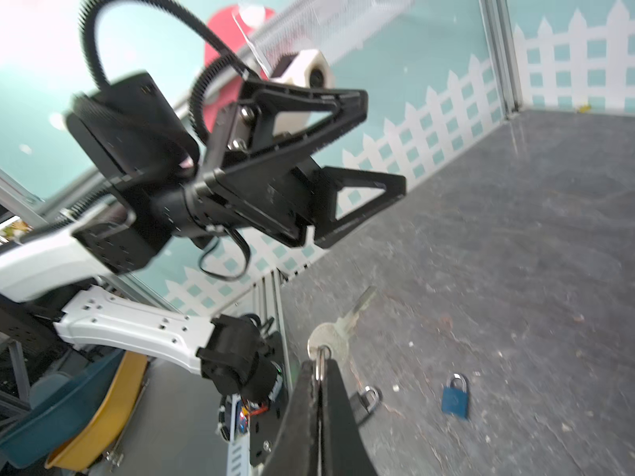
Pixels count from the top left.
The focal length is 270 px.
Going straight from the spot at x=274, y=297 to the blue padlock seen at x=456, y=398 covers 43.1 cm.
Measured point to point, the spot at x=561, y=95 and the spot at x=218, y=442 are 92.1 cm apart.
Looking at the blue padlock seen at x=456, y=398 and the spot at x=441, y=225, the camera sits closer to the blue padlock seen at x=456, y=398.
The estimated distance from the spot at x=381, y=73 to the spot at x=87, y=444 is 92.8 cm.
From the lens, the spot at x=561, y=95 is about 55.6 cm away.
